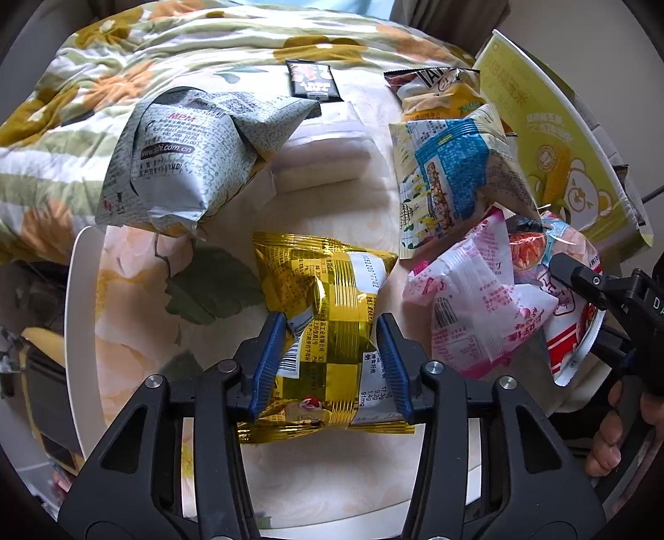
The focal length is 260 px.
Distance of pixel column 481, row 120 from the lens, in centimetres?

about 13.4 centimetres

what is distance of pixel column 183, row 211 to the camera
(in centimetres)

about 6.7 centimetres

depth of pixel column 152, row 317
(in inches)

about 5.0 inches

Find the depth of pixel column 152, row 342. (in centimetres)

about 12.2 centimetres

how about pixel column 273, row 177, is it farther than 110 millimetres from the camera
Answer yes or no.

yes

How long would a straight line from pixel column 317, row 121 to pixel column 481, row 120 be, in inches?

about 4.5 inches

